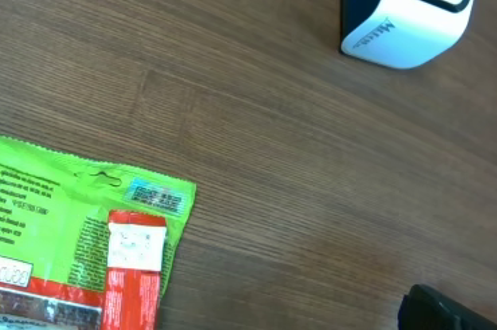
[request] A vertical line starts at the photo's centre and slides sideways. To cross the green packet located at <20, 235> before reaching a side edge, which way should it slide, right or left?
[reply] Left.
[request] To tow the green packet located at <20, 235> closer to the centre of the photo, which side of it should the rope be tied to, right or left?
[reply] Right.
